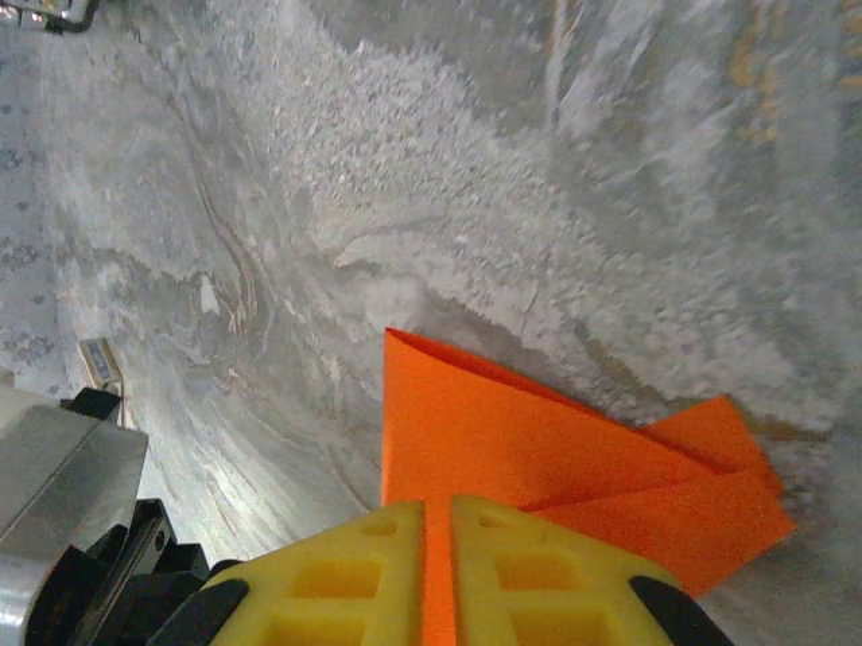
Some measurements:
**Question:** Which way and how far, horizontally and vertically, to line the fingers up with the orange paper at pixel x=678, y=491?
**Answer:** right 3.8 cm, then up 1.2 cm

